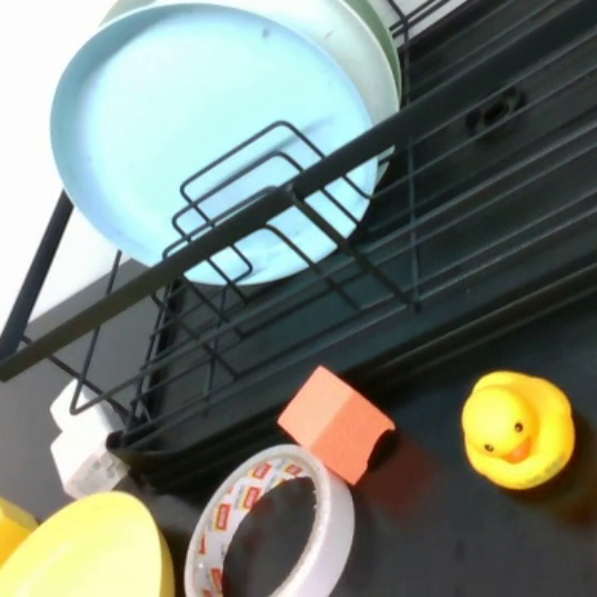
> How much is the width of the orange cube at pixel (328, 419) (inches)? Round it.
2
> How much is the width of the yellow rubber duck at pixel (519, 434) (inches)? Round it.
2
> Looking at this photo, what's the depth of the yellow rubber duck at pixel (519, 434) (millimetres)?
378
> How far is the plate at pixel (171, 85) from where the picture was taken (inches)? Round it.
21
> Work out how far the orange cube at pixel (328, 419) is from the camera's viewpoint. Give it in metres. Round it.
0.45
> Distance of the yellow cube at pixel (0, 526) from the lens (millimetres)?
605
